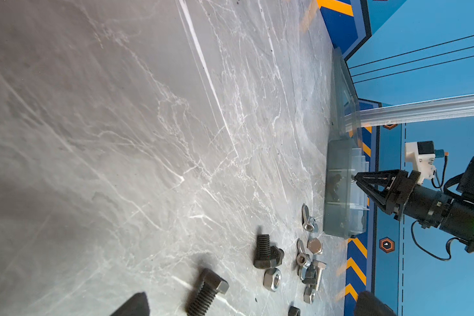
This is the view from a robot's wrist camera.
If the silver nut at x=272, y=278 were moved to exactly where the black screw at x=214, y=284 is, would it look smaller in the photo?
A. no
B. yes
A
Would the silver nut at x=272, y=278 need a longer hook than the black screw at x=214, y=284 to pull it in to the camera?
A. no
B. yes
B
